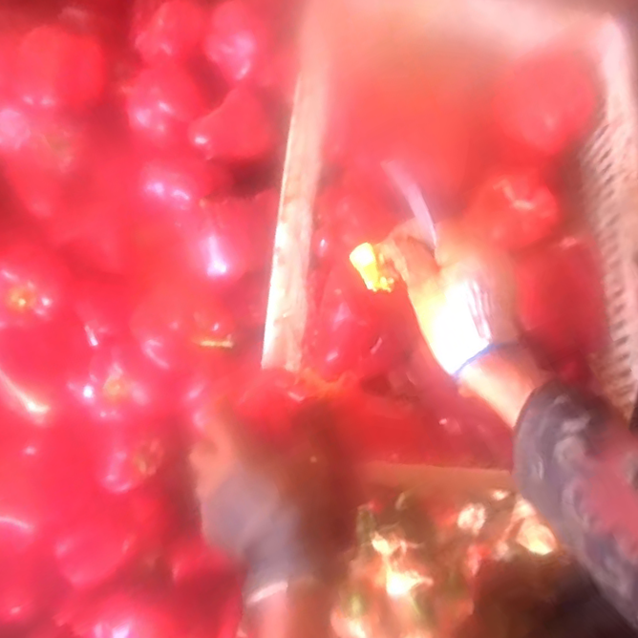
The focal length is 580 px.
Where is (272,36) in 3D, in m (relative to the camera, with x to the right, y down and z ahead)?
(-0.065, -0.401, 0.795)

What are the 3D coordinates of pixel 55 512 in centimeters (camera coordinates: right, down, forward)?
(-29.0, 21.2, 69.5)

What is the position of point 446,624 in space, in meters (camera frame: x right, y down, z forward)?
(0.143, 0.335, 0.659)

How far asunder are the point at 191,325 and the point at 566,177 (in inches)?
20.36

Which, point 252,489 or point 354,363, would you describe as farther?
point 354,363

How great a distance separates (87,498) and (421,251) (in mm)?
505

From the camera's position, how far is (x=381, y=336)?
1.940 feet

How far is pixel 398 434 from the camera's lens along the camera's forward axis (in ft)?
1.92

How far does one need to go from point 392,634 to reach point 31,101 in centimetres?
80.0

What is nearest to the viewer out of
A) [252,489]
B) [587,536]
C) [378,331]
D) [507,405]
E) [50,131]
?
[587,536]

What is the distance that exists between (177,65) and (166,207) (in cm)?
24.0

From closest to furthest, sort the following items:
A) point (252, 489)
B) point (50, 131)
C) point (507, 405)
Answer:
point (507, 405), point (252, 489), point (50, 131)

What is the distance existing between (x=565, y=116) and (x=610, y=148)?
68mm

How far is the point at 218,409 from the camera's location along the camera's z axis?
0.46 m

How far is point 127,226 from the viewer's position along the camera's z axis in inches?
29.49

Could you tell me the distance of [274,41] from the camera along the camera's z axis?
2.606 ft

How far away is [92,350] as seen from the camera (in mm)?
674

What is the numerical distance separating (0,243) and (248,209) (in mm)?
348

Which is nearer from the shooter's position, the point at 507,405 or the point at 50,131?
the point at 507,405

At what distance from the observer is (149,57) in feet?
2.67

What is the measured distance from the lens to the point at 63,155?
0.77 meters

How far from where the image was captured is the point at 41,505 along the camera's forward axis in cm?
69.0
